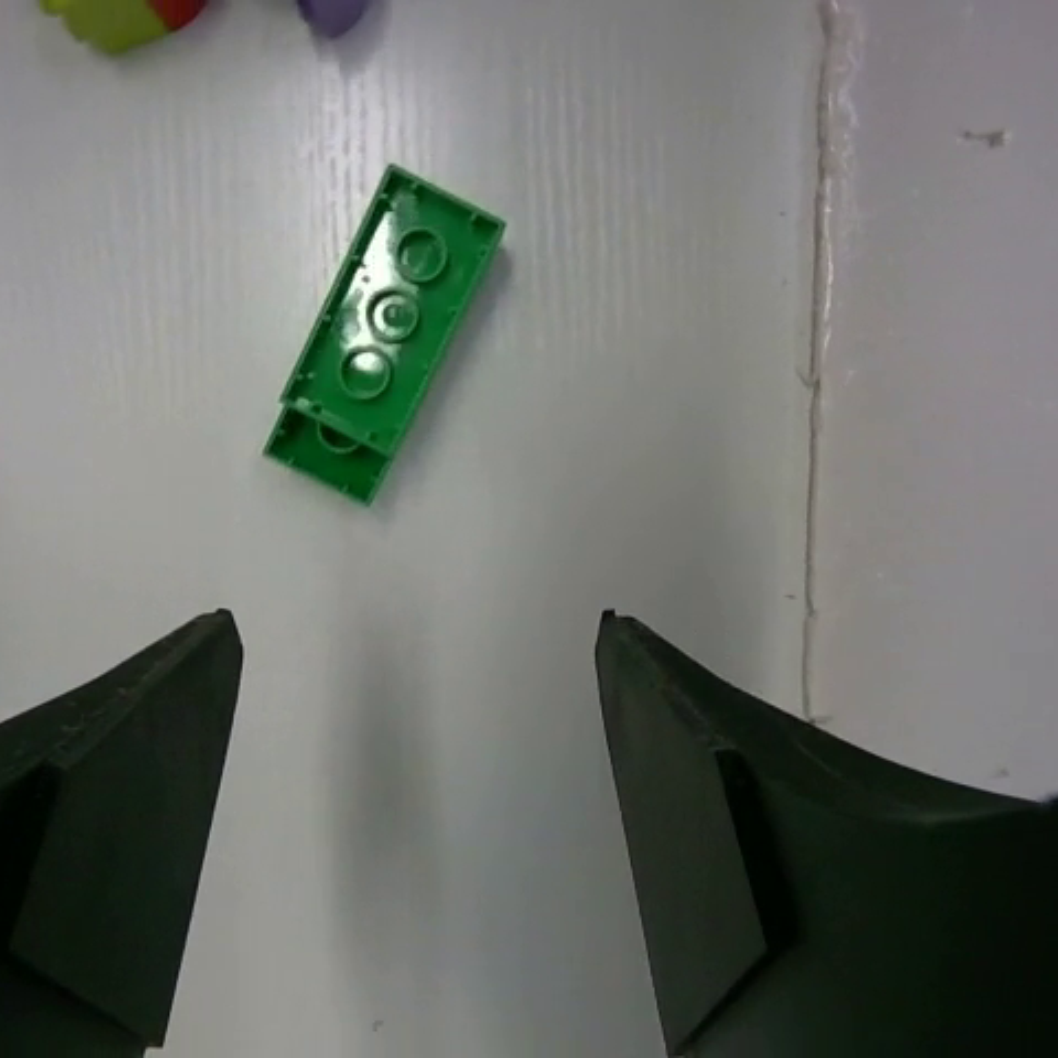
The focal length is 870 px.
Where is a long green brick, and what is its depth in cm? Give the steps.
Location: (408, 281)
Edges: (311, 472), (450, 194)
Apparent span = √((450 − 311)² + (472 − 194)²) = 311 px
True span ≈ 7.8 cm
Depth = focal length × true span ÷ apparent span = 870 × 7.8 ÷ 311 = 21.8 cm
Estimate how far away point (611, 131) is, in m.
0.232
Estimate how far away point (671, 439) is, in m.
0.244
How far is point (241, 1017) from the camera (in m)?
0.277
